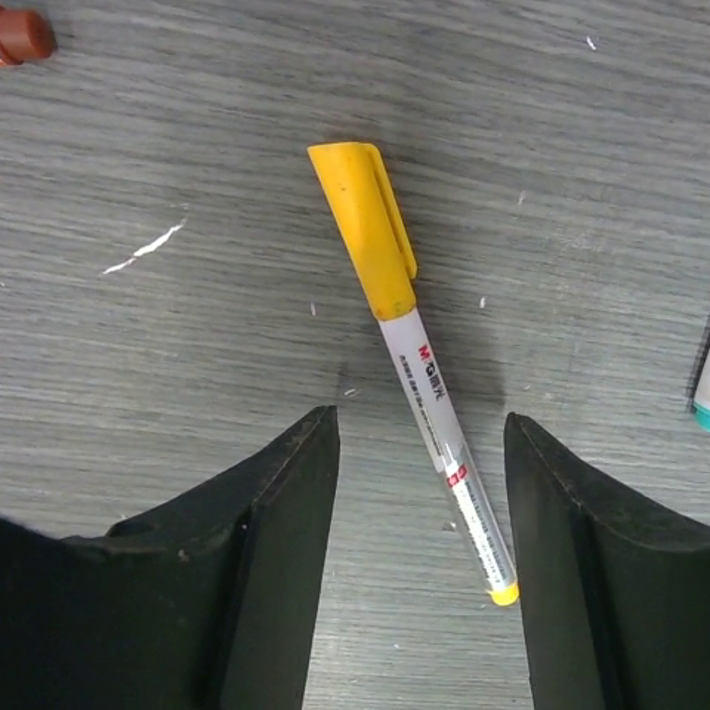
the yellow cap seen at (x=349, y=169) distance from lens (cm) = 12
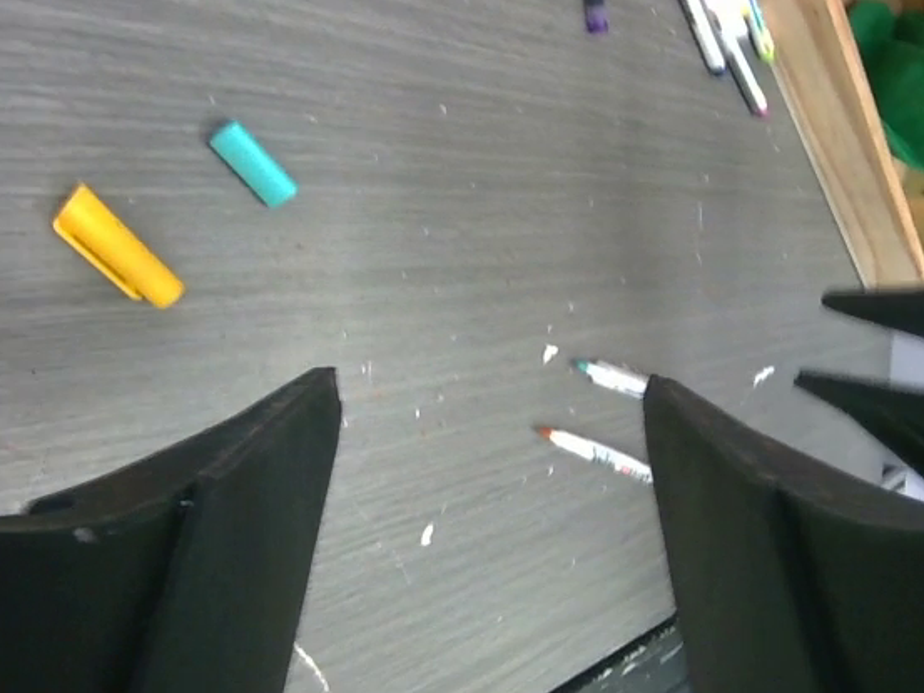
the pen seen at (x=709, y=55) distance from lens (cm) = 40
